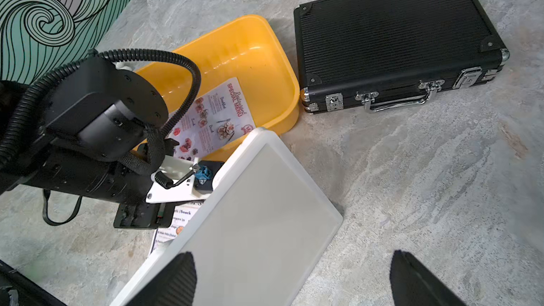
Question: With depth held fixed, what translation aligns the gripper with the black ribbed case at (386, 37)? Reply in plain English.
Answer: The planar move that aligns the end effector with the black ribbed case is 15.8 cm right and 3.9 cm up.

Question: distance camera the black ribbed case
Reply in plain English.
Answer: As far as I can tell, the black ribbed case is 38.6 cm from the camera.

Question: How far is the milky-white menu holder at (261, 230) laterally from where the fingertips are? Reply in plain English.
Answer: Measured left/right from the fingertips, the milky-white menu holder sits 2.6 cm left.

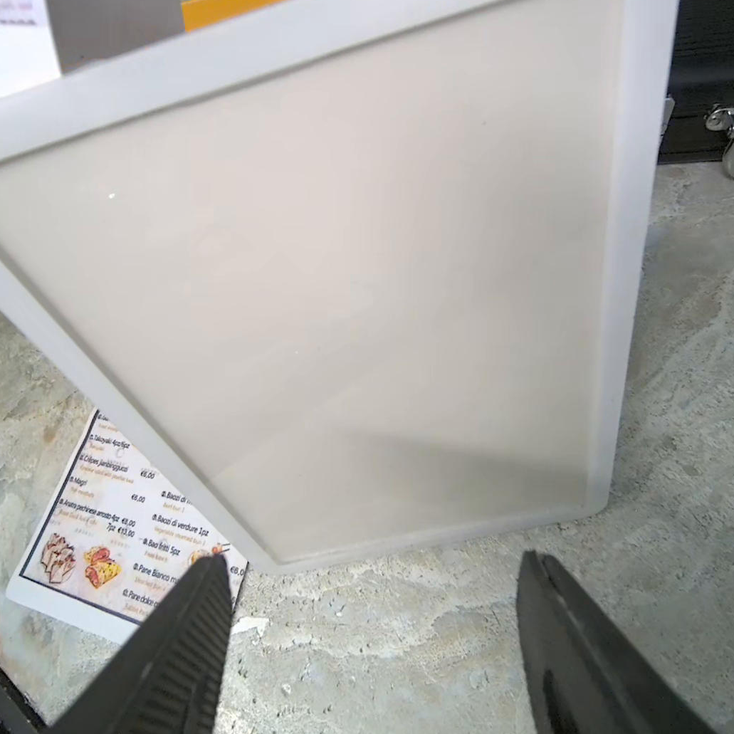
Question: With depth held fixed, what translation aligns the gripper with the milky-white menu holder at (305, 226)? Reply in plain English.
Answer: The planar move that aligns the end effector with the milky-white menu holder is 1.4 cm left and 5.3 cm up.

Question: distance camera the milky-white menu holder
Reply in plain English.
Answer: As far as I can tell, the milky-white menu holder is 11.5 cm from the camera.

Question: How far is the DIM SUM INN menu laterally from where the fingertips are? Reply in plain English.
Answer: Measured left/right from the fingertips, the DIM SUM INN menu sits 13.6 cm left.

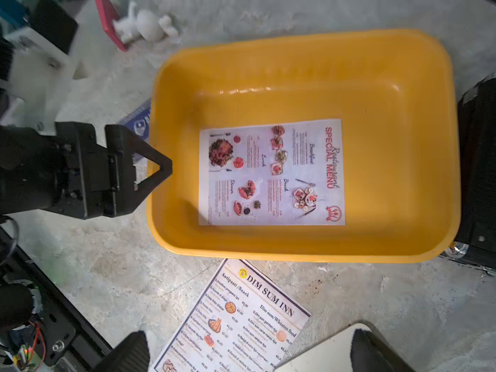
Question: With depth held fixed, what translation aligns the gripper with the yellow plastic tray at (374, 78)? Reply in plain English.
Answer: The planar move that aligns the end effector with the yellow plastic tray is 17.7 cm right and 9.3 cm up.

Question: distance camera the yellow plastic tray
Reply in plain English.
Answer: As far as I can tell, the yellow plastic tray is 33.0 cm from the camera.

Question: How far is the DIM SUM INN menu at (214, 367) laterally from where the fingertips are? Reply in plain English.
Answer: Measured left/right from the fingertips, the DIM SUM INN menu at (214, 367) sits 4.3 cm left.

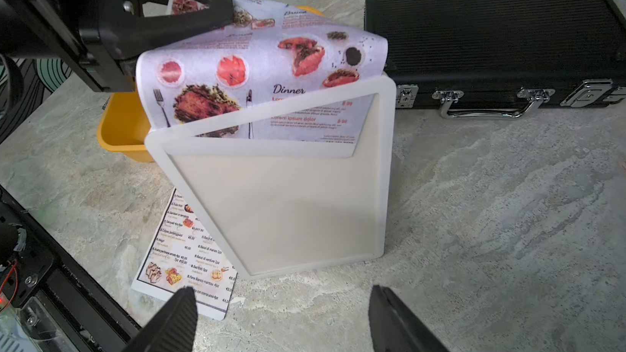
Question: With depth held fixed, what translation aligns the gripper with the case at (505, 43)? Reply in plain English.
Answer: The planar move that aligns the end effector with the case at (505, 43) is 29.0 cm right and 6.3 cm up.

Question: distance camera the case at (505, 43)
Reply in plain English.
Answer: As far as I can tell, the case at (505, 43) is 32.8 cm from the camera.

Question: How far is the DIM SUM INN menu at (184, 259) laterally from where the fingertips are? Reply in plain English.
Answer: Measured left/right from the fingertips, the DIM SUM INN menu at (184, 259) sits 12.3 cm left.

